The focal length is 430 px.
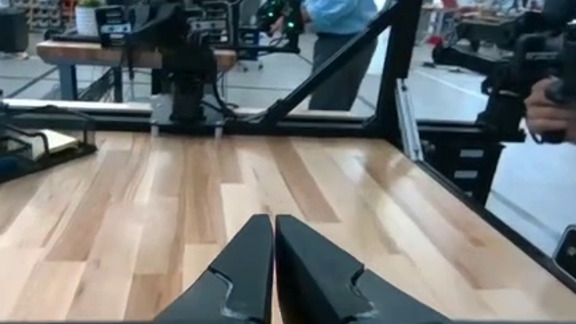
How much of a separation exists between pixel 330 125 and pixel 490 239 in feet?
1.219

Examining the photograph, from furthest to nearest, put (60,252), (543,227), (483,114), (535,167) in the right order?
(535,167) > (543,227) > (483,114) > (60,252)

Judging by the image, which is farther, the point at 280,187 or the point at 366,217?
the point at 280,187

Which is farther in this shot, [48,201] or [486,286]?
[48,201]

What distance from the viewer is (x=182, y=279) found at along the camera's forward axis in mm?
373

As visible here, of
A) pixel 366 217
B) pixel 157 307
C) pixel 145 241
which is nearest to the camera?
pixel 157 307

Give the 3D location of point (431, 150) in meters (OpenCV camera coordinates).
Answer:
(0.268, -0.021, 0.846)

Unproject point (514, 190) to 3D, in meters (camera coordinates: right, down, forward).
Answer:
(1.500, 0.192, 3.049)

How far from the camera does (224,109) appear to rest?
0.772m

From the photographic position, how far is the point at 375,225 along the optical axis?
20.03 inches

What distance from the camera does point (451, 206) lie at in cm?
57.8

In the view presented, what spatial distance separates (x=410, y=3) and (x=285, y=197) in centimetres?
41.3

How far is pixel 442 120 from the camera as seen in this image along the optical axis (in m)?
0.897

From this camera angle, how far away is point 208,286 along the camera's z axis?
6.7 cm

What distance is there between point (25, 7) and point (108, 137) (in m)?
5.040

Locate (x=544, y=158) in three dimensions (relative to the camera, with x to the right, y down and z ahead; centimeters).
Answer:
(207.7, -2.7, 373.8)

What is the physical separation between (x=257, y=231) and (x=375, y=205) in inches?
18.91

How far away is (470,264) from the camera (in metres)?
0.453

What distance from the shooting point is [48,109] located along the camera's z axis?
2.356 feet

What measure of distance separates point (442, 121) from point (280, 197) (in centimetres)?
48.7

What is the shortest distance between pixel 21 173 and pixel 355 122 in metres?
0.578

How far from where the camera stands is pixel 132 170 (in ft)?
1.887

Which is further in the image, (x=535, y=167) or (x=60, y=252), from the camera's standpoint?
(x=535, y=167)
